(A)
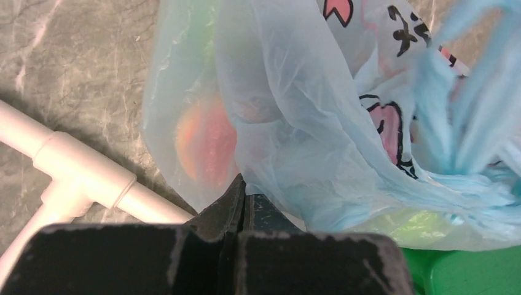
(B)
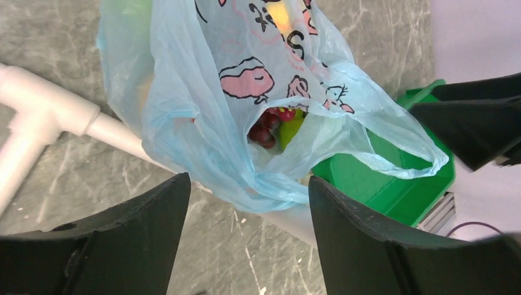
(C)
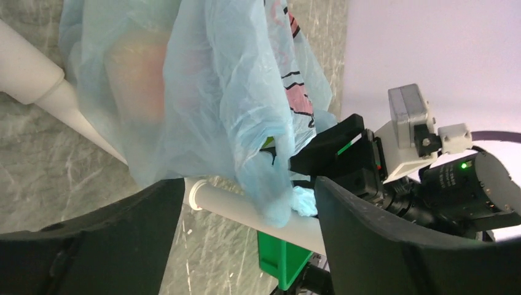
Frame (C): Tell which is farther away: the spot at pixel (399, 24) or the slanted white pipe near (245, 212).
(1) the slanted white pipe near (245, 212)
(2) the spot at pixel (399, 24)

2

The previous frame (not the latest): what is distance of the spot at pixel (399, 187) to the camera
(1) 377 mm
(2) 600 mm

2

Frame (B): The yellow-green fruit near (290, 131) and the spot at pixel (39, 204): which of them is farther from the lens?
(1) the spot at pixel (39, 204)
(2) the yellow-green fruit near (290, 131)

2

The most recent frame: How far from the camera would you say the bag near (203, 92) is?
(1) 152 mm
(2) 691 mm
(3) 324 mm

1

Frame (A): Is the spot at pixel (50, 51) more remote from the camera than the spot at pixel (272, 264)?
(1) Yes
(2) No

1

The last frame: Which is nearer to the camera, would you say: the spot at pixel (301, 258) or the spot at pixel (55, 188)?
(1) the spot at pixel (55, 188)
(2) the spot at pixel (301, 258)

1

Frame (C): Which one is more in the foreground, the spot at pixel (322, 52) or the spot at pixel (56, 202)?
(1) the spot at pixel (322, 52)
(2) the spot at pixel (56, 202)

2

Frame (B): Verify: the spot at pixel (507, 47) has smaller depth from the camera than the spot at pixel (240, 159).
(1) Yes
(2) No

2

